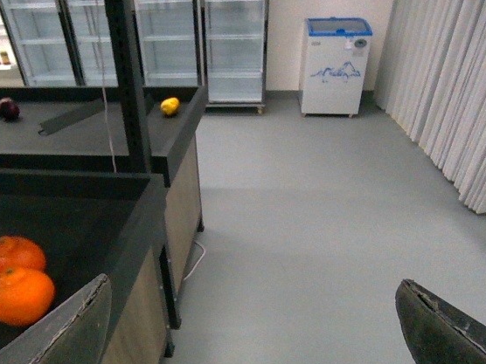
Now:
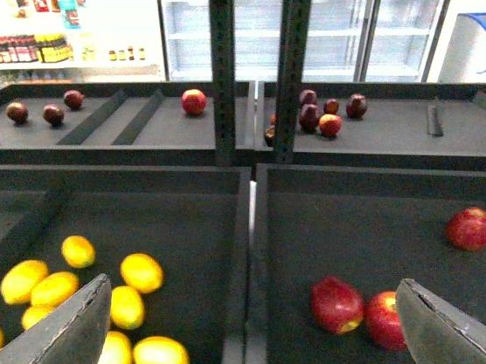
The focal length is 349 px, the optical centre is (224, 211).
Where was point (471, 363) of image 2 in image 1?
on the gripper
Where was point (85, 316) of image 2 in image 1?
on the gripper
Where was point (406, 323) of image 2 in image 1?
on the gripper
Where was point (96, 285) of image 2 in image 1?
on the gripper
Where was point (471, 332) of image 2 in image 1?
on the gripper
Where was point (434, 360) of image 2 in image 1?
on the gripper
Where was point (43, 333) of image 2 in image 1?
on the gripper
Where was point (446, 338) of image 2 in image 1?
on the gripper
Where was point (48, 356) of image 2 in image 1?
on the gripper
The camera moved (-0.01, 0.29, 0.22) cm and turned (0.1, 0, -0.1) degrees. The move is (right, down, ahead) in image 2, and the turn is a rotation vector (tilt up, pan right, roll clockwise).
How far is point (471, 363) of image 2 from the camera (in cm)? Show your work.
In image 1: it moves with the camera, so can't triangulate
Estimated depth ≈ 7.4 cm
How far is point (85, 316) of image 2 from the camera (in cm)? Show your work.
In image 1: it moves with the camera, so can't triangulate
Estimated depth ≈ 8.3 cm
